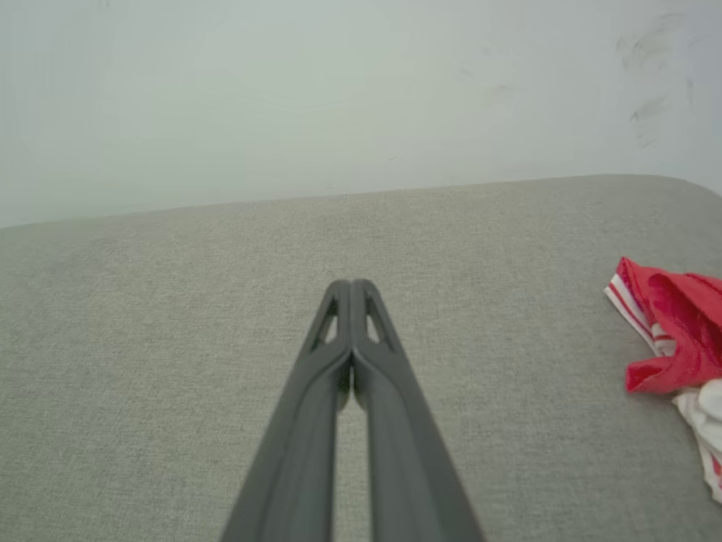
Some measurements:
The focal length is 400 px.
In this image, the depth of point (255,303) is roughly 0.330m.
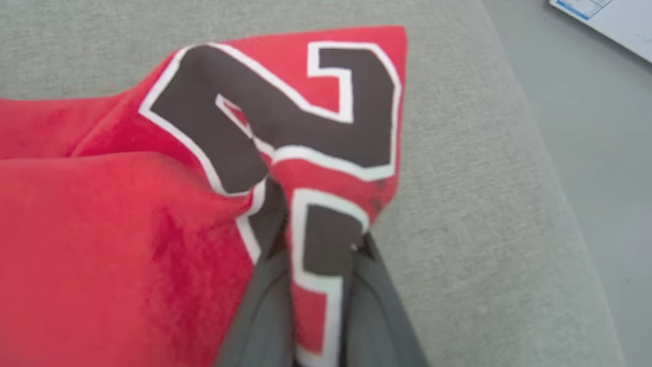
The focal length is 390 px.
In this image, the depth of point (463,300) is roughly 0.185m.
